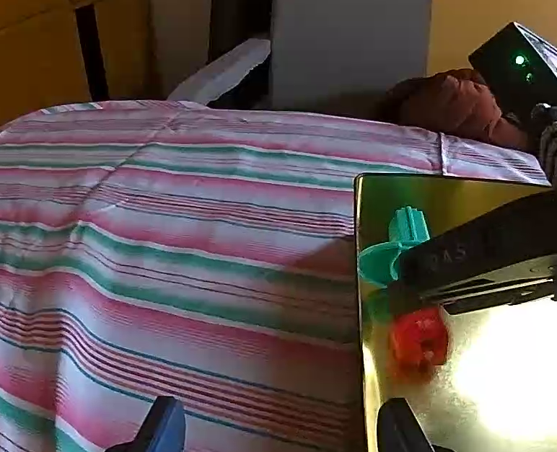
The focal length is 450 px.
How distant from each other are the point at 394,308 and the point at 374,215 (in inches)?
3.67

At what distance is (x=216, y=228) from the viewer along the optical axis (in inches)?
14.96

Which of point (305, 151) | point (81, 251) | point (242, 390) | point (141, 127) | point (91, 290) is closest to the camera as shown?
point (242, 390)

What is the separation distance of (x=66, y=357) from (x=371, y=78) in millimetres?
929

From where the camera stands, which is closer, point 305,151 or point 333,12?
point 305,151

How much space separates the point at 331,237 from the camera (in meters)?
0.361

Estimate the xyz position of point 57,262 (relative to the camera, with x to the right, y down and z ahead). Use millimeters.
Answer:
(-186, 26, 340)

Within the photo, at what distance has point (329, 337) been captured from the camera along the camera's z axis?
10.87 inches

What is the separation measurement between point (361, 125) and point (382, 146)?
6.1 centimetres

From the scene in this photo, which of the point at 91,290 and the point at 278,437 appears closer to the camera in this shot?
the point at 278,437

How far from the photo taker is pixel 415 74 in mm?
955

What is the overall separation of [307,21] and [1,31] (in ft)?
2.307

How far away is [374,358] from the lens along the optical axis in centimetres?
25.4

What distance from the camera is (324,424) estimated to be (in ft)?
0.735

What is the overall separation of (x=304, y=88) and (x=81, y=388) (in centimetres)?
94.5

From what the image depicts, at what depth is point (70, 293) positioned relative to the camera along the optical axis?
0.301 m

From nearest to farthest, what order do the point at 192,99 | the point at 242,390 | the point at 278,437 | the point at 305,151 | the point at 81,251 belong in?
the point at 278,437 < the point at 242,390 < the point at 81,251 < the point at 305,151 < the point at 192,99

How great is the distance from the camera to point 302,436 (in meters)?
0.218

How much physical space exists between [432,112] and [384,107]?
255 mm

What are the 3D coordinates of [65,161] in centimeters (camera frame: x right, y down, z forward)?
(-27.3, -9.0, 52.4)

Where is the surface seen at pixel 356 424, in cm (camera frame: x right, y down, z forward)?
(4.3, 10.8, 22.2)

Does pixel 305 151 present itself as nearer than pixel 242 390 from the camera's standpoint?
No

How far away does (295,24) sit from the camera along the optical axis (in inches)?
39.38
